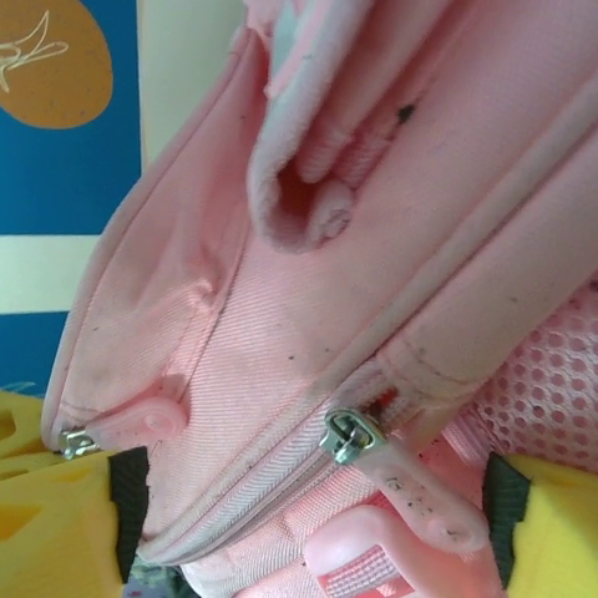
Question: How far does the metal zip slider at (x=359, y=445) lie from the point of view of this shot?
[A] 3 in
[B] 2 in
[C] 1 in
Answer: [A]

Question: In this wrist-cam shot, should you move up or down to point straight at the metal zip slider at (x=359, y=445)?
[A] up
[B] down
Answer: [A]

